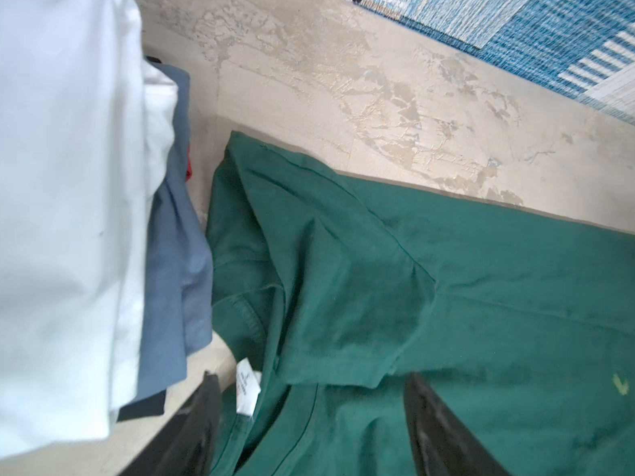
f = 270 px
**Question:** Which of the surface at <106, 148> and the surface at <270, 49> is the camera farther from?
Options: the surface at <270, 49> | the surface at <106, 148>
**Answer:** the surface at <270, 49>

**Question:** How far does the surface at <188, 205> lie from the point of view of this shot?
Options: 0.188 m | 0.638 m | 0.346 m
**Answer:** 0.188 m

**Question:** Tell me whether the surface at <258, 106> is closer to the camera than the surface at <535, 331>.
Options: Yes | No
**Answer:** Yes

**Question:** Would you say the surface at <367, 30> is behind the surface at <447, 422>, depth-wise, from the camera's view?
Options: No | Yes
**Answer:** Yes

